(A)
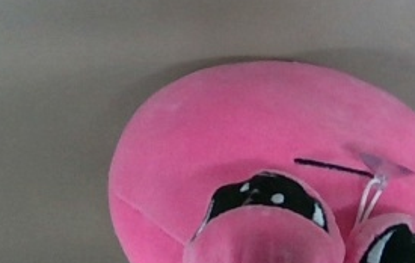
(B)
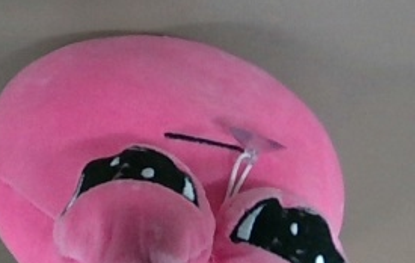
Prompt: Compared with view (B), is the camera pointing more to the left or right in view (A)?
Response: left

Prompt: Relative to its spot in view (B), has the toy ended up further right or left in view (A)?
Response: right

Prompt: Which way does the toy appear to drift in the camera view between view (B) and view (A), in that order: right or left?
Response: right

